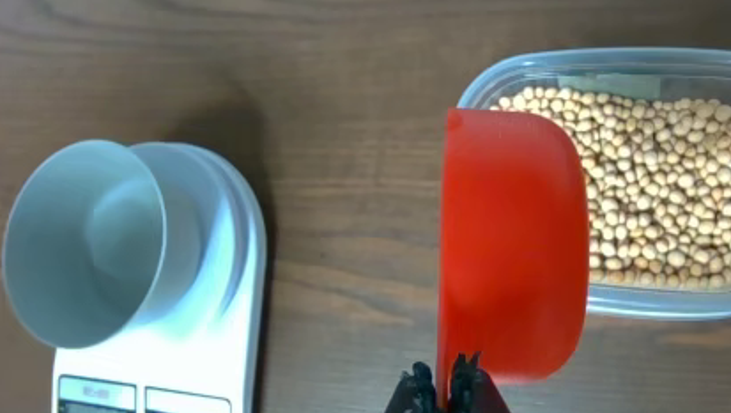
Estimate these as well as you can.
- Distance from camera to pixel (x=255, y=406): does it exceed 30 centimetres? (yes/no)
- Yes
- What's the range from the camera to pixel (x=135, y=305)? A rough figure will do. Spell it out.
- Thirty-eight centimetres
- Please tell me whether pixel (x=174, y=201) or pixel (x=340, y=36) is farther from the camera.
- Pixel (x=340, y=36)
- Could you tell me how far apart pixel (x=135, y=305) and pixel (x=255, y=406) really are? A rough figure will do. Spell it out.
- Ten centimetres
